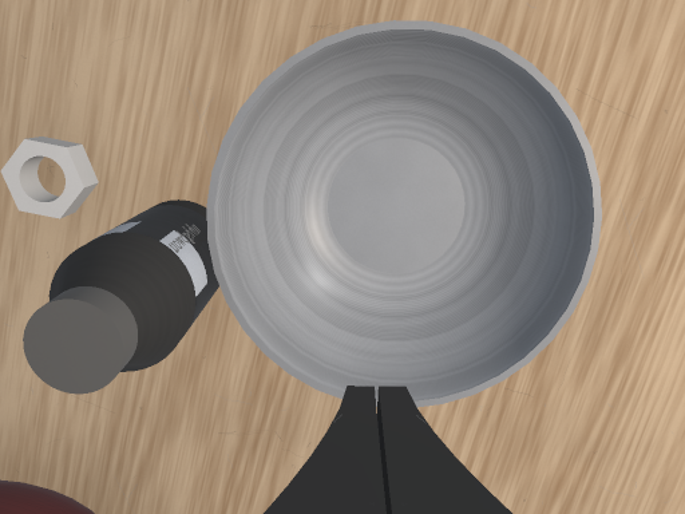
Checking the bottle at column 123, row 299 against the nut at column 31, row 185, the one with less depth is the bottle.
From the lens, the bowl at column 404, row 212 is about 303 mm away.
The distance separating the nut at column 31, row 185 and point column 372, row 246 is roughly 157 mm.
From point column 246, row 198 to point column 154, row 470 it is 161 mm.
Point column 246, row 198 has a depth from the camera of 277 mm.
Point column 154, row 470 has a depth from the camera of 343 mm.
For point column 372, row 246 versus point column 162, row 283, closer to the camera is point column 162, row 283.
